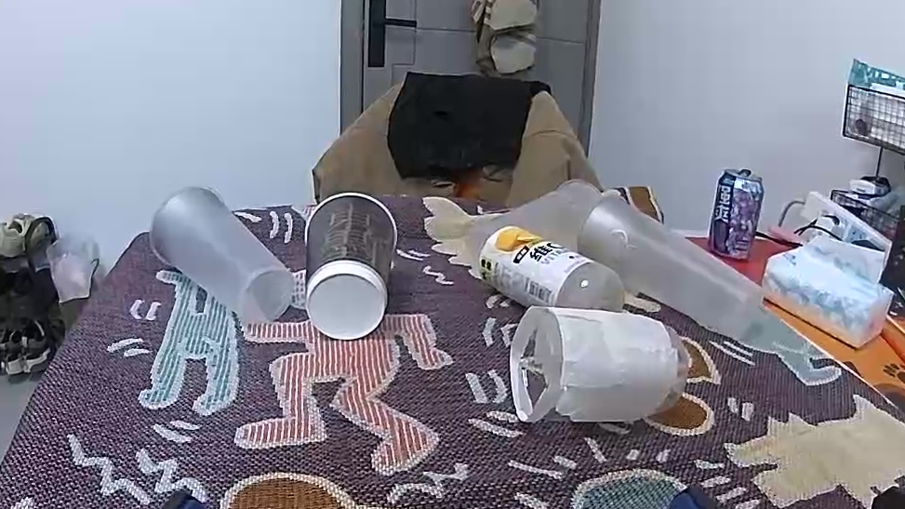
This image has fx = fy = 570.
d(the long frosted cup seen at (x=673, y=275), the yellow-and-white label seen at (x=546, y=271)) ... 14cm
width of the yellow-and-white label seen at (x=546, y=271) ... 6cm
